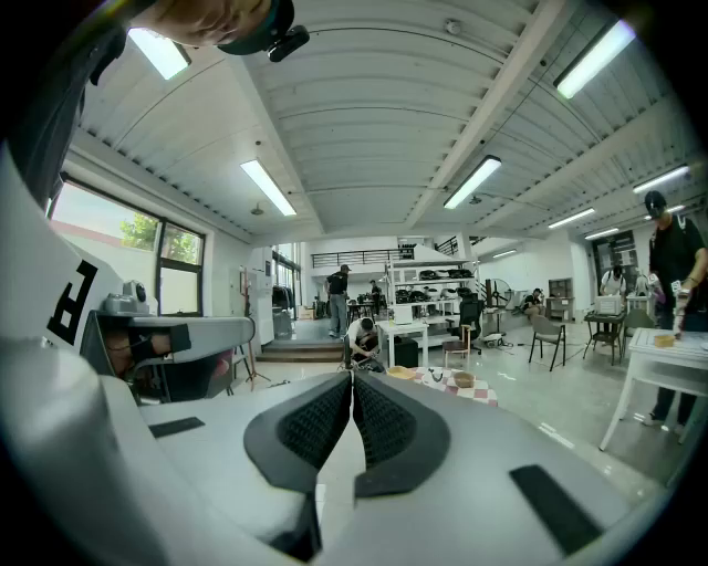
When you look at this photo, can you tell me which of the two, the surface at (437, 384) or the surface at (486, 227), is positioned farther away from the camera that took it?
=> The surface at (486, 227) is farther.
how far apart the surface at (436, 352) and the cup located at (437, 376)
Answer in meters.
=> Just about 2.74 m.
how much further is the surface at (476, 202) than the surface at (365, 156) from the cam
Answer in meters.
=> The gap is 0.32 m.
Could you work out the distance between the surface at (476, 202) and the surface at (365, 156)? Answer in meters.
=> That's roughly 1.81 m.
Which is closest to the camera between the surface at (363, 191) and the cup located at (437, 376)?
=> The cup located at (437, 376) is closer to the camera.
